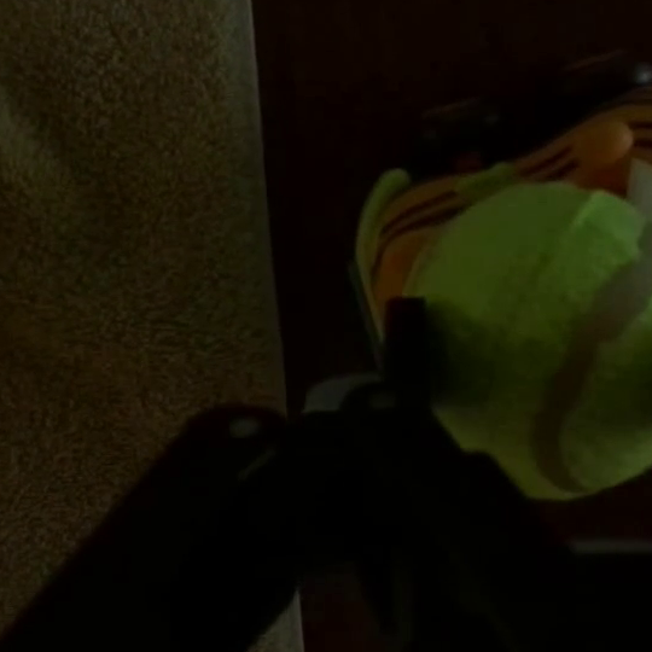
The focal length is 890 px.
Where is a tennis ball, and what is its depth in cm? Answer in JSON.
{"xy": [554, 284], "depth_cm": 15.8}
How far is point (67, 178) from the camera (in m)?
0.251
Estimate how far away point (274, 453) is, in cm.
11.2
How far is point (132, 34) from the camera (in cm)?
24.8
